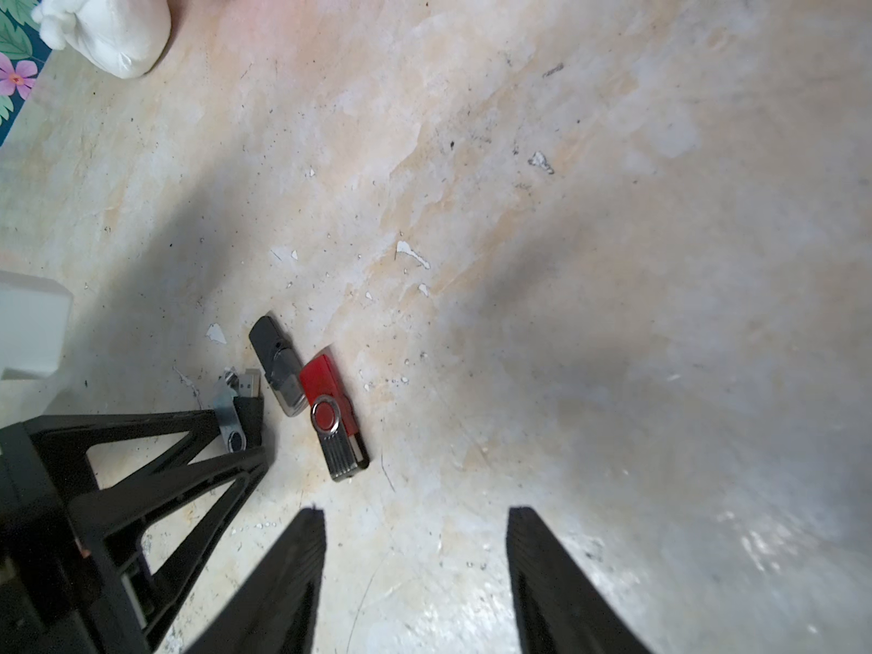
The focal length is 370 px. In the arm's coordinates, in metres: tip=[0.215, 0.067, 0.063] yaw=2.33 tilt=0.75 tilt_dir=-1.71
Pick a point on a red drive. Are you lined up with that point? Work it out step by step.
Red drive: pixel (326, 385)
Going straight down, the gripper lands at: (485, 472)
Error right in the picture ≈ -0.076 m
Error up in the picture ≈ 0.029 m
Picture right, in the arm's axes = (cos(yaw), sin(yaw)) = (cos(2.33), sin(2.33)) = (-0.688, 0.725)
Picture up, in the arm's axes = (-sin(yaw), cos(yaw)) = (-0.725, -0.688)
Move = error right × picture right + error up × picture up = -0.076 × (-0.688, 0.725) + 0.029 × (-0.725, -0.688) = (0.031, -0.075) m
New position = tip + move = (0.215, 0.067) + (0.031, -0.075) = (0.246, -0.008) m
Length of the move = √(0.031² + (-0.075)²) = 0.081 m
Lined up (within 0.02 m)? 0.081 ≥ 0.02, so no
